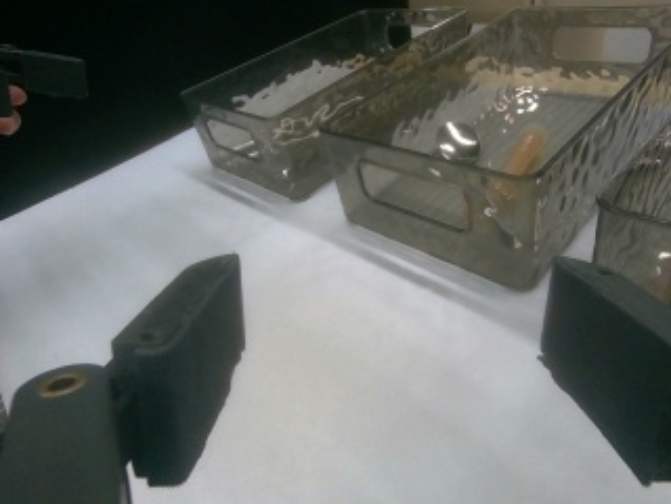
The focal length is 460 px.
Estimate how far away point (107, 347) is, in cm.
29.5
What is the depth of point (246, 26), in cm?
92.6
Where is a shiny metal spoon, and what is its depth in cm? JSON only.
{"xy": [456, 135], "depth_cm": 36.7}
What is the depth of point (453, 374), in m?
0.23
